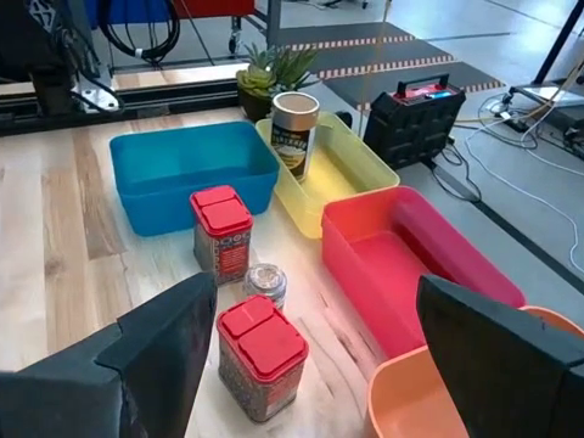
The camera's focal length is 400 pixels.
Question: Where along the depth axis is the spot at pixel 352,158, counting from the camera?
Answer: 22.4 in

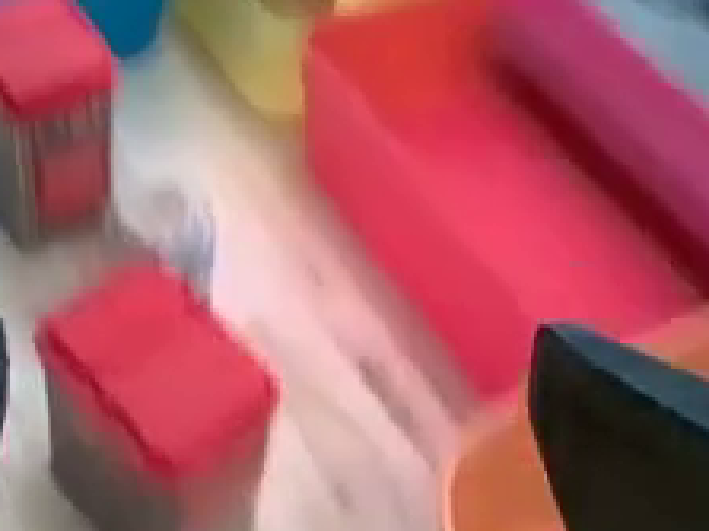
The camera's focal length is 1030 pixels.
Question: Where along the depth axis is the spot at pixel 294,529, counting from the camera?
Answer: 13.6 in

